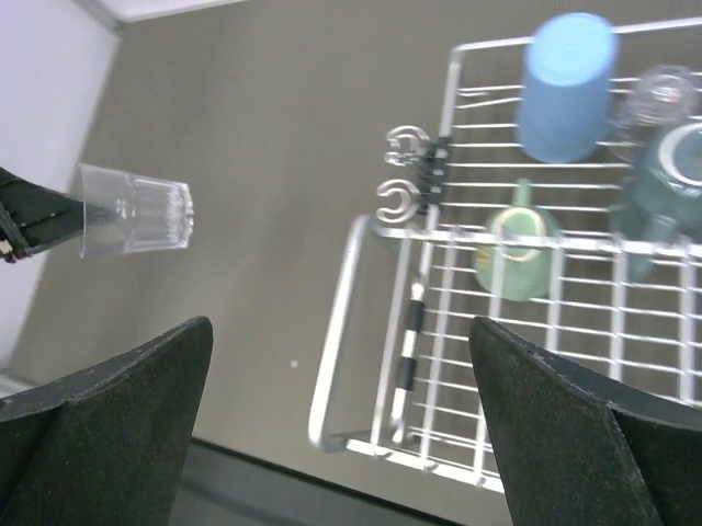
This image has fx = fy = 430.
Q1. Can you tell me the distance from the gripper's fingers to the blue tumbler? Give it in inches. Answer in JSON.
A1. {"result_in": 11.9}

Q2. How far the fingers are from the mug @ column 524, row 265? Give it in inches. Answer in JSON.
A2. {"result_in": 10.7}

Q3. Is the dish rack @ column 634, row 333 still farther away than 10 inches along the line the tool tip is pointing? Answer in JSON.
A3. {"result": false}

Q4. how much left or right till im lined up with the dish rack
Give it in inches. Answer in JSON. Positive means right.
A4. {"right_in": 10.8}

